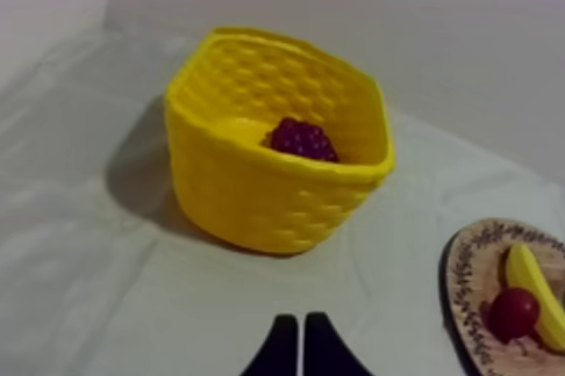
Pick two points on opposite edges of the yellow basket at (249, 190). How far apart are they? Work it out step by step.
Real span: about 17.2 cm
Edge pixels: (167, 93), (369, 193)
Span in pixels = sqrt((369 - 167)^2 + (193 - 93)^2) = 225 px
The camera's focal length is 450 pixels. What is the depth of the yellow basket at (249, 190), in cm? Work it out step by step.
Distance from the camera = focal length * real span / span in pixels = 450 * 17.2 / 225 = 34.4 cm
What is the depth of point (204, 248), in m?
0.383
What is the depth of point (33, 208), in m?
0.357
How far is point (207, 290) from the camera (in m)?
0.351
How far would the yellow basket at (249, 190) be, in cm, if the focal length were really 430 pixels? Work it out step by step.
Distance from the camera = focal length * real span / span in pixels = 430 * 17.2 / 225 = 32.9 cm
